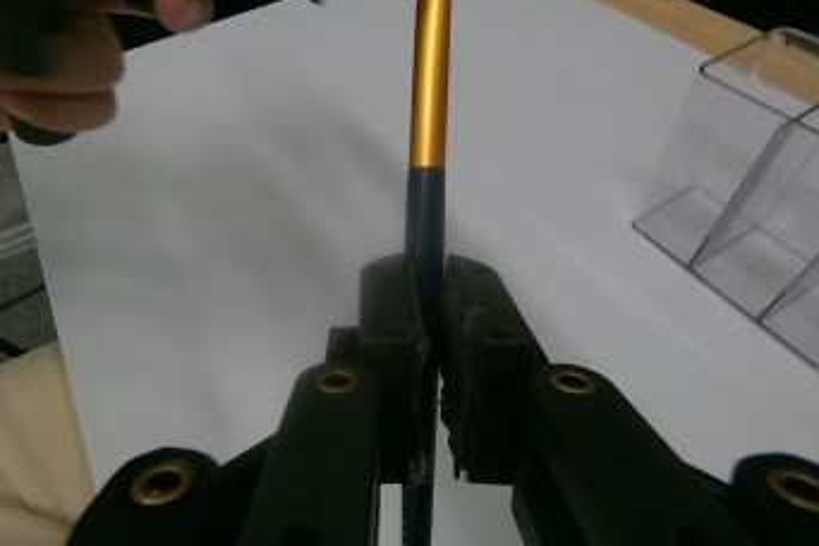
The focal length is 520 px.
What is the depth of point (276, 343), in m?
0.280
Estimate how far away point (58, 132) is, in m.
0.190
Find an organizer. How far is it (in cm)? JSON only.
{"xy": [760, 211], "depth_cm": 23.3}
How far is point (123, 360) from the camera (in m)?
0.282
